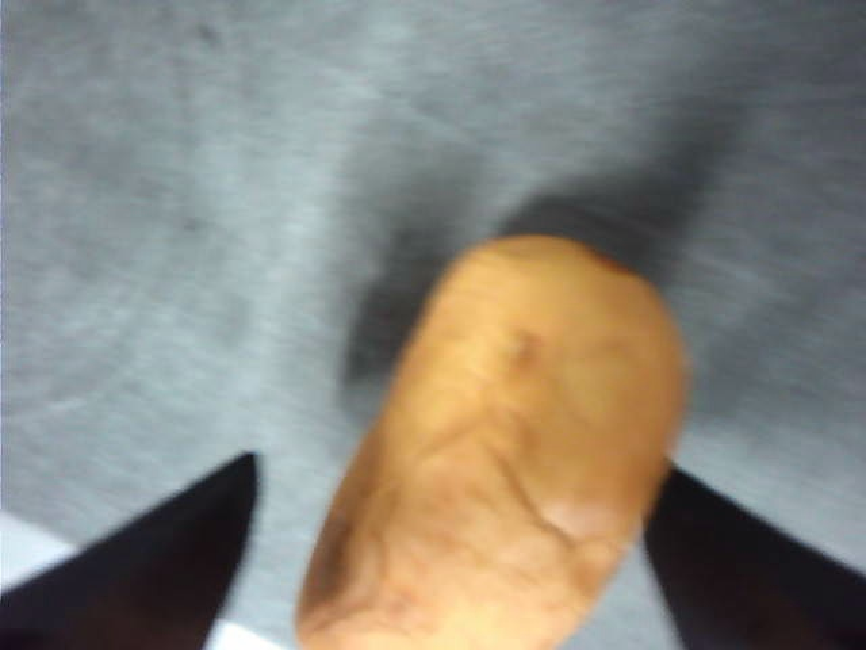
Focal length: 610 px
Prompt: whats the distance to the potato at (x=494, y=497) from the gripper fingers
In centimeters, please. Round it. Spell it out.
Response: three centimetres

